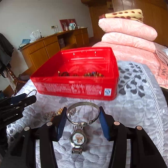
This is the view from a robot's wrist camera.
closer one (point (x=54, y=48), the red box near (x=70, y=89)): The red box near (x=70, y=89).
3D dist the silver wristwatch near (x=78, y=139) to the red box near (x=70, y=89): 11.3 centimetres.
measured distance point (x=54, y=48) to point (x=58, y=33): 40.6 centimetres.
